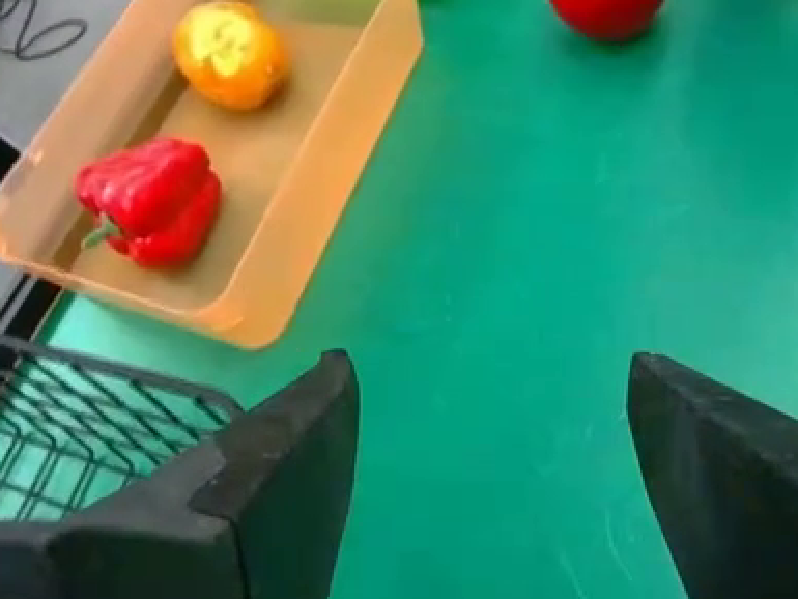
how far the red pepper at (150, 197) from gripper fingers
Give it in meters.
0.310
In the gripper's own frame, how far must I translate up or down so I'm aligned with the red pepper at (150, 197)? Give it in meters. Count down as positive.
0.036
